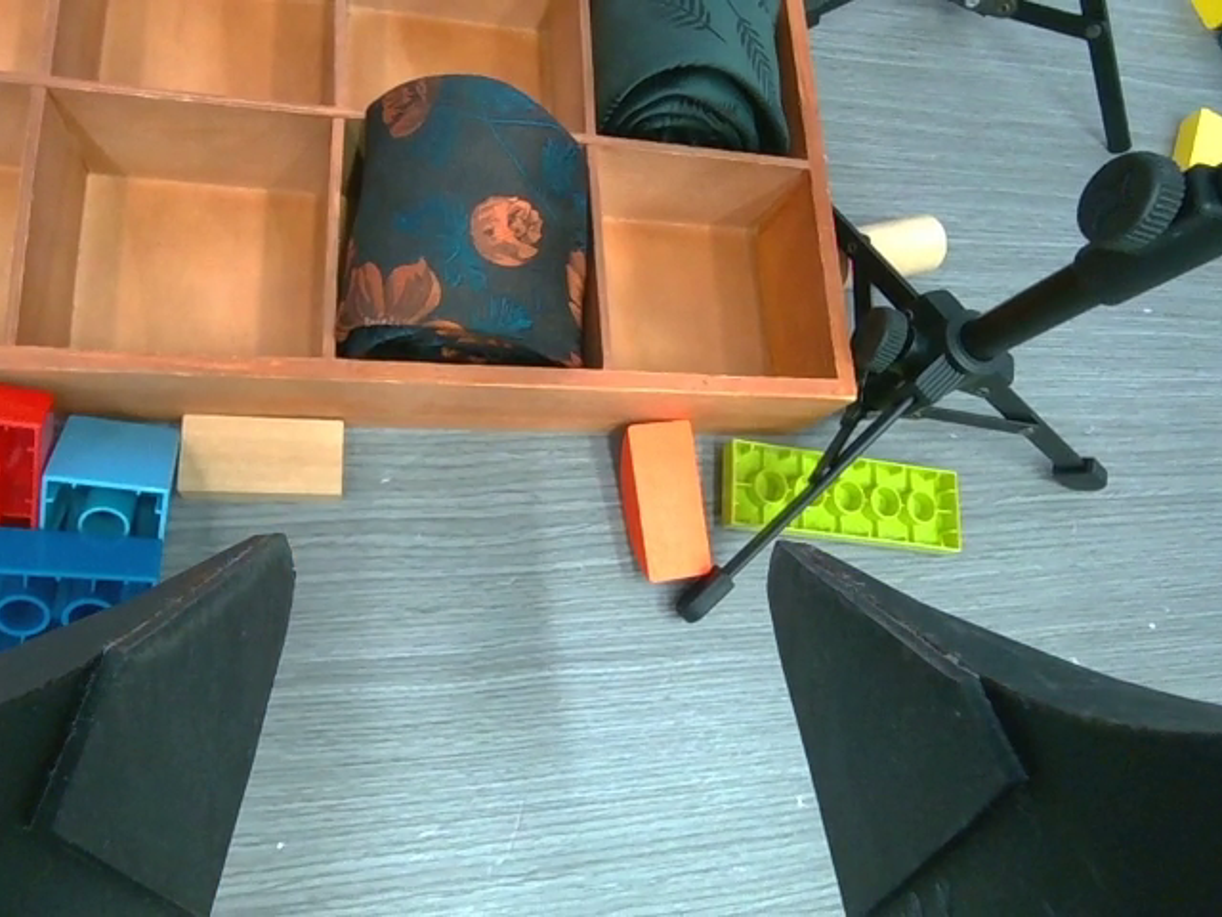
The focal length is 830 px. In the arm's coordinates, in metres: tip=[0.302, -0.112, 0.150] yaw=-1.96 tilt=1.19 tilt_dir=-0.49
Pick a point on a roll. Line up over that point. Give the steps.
Roll: at (466, 247)
Where the gripper would land: (432, 636)
Offset right in the image ≈ -0.005 m (measured in the arm's xy plane; from this camera angle, the point appears right of the landing spot)
Offset up in the image ≈ 0.095 m
Image right, in the arm's axes = (cos(yaw), sin(yaw)) = (cos(-1.96), sin(-1.96)) = (-0.379, -0.925)
Image up, in the arm's axes = (-sin(yaw), cos(yaw)) = (0.925, -0.379)
Move = offset right × image right + offset up × image up = -0.005 × (-0.379, -0.925) + 0.095 × (0.925, -0.379) = (0.090, -0.031) m
Target = tip + move = (0.302, -0.112) + (0.090, -0.031) = (0.392, -0.143) m
Distance to move = √(0.090² + (-0.031)²) = 0.095 m
Lined up before moving (within 0.02 m)? 0.095 ≥ 0.02, so no
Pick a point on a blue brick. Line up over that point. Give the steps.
Blue brick: at (111, 467)
Where the gripper would land: (432, 636)
Offset right in the image ≈ -0.096 m
Offset up in the image ≈ 0.041 m
Image right, in the arm's axes = (cos(yaw), sin(yaw)) = (cos(-1.96), sin(-1.96)) = (-0.379, -0.925)
Image up, in the arm's axes = (-sin(yaw), cos(yaw)) = (0.925, -0.379)
Move = offset right × image right + offset up × image up = -0.096 × (-0.379, -0.925) + 0.041 × (0.925, -0.379) = (0.074, 0.073) m
Target = tip + move = (0.302, -0.112) + (0.074, 0.073) = (0.376, -0.039) m
Distance to move = √(0.074² + 0.073²) = 0.104 m
Lined up before moving (within 0.02 m)? 0.104 ≥ 0.02, so no
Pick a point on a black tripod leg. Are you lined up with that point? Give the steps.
Black tripod leg: at (1079, 472)
Where the gripper would land: (432, 636)
Offset right in the image ≈ 0.260 m
Offset up in the image ≈ 0.070 m
Image right, in the arm's axes = (cos(yaw), sin(yaw)) = (cos(-1.96), sin(-1.96)) = (-0.379, -0.925)
Image up, in the arm's axes = (-sin(yaw), cos(yaw)) = (0.925, -0.379)
Move = offset right × image right + offset up × image up = 0.260 × (-0.379, -0.925) + 0.070 × (0.925, -0.379) = (-0.034, -0.267) m
Target = tip + move = (0.302, -0.112) + (-0.034, -0.267) = (0.268, -0.379) m
Distance to move = √((-0.034)² + (-0.267)²) = 0.269 m
Lined up (within 0.02 m)? 0.269 ≥ 0.02, so no
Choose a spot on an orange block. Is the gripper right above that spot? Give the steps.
Orange block: at (663, 495)
Where the gripper would land: (432, 636)
Offset right in the image ≈ 0.076 m
Offset up in the image ≈ 0.049 m
Image right, in the arm's axes = (cos(yaw), sin(yaw)) = (cos(-1.96), sin(-1.96)) = (-0.379, -0.925)
Image up, in the arm's axes = (-sin(yaw), cos(yaw)) = (0.925, -0.379)
Move = offset right × image right + offset up × image up = 0.076 × (-0.379, -0.925) + 0.049 × (0.925, -0.379) = (0.017, -0.089) m
Target = tip + move = (0.302, -0.112) + (0.017, -0.089) = (0.319, -0.201) m
Distance to move = √(0.017² + (-0.089)²) = 0.091 m
Lined up (within 0.02 m)? 0.091 ≥ 0.02, so no
